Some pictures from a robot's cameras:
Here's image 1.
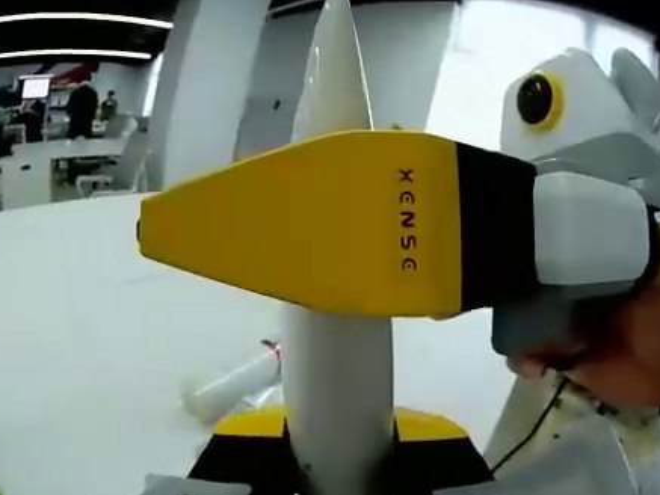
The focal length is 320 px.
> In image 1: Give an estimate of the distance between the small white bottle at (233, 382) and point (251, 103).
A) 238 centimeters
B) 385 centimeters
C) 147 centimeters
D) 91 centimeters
B
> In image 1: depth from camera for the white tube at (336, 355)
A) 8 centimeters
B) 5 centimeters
A
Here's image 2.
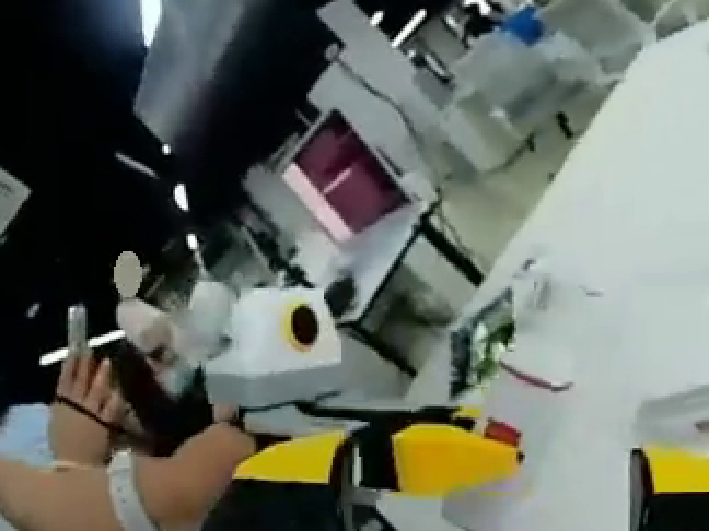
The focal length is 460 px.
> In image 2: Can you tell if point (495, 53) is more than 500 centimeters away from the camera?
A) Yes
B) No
B
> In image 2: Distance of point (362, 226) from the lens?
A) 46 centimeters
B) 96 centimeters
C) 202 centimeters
B
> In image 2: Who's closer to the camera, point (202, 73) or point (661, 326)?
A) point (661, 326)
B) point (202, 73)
A
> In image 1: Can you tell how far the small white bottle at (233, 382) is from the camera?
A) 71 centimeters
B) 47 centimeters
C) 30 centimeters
C
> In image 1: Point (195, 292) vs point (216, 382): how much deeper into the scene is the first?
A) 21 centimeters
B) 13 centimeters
A
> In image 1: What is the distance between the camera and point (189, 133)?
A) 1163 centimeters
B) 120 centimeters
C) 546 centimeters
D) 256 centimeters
D
